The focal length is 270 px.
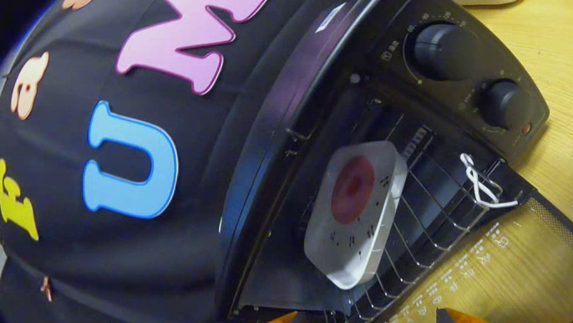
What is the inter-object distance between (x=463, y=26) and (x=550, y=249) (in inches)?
7.49

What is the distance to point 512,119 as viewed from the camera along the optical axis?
4.92 inches

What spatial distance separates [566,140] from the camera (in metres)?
0.135

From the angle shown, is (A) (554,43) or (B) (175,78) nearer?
(A) (554,43)

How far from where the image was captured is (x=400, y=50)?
0.117 m

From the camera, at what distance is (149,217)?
71.8 cm

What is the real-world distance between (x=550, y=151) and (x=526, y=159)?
2.6 cm

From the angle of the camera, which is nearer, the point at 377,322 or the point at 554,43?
the point at 554,43

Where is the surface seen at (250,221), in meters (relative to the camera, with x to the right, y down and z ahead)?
(-0.024, 0.042, 0.169)

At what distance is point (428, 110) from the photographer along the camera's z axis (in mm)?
135

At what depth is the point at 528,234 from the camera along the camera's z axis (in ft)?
0.473

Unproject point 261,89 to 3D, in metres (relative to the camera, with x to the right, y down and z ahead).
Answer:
(-0.070, -0.198, 0.643)

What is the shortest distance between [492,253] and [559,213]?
0.240ft

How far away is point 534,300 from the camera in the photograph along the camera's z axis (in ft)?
0.366

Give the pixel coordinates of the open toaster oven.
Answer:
(365, 167)

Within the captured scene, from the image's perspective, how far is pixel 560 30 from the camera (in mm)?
153

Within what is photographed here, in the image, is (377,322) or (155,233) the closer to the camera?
(377,322)

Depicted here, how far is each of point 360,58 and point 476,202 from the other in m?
0.129
